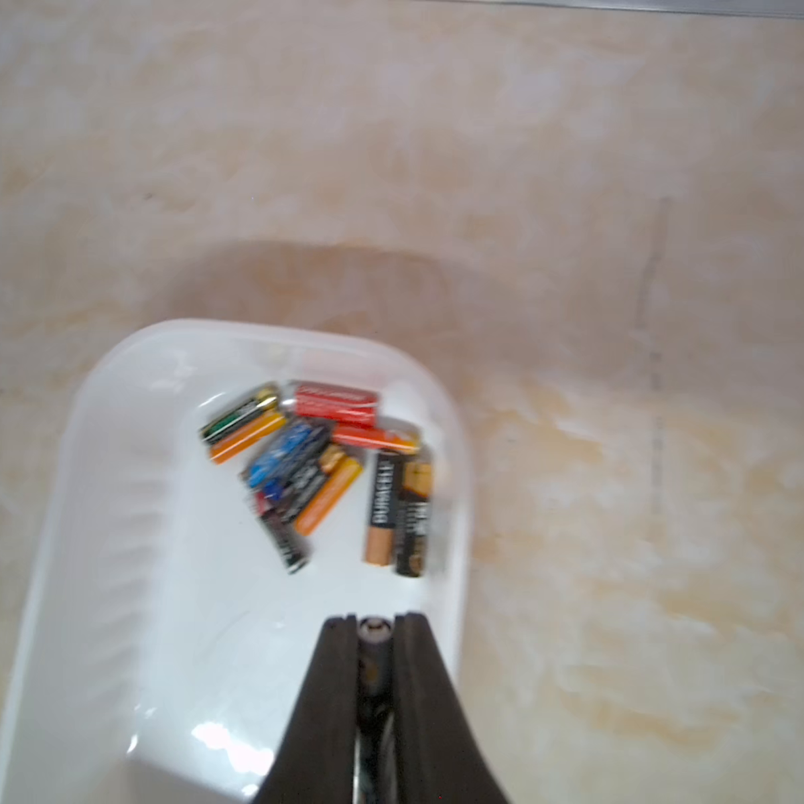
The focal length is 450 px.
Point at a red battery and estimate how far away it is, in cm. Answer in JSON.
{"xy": [337, 403], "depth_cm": 22.0}
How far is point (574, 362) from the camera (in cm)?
22.4
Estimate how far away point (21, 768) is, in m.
0.178
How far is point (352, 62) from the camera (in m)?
0.265
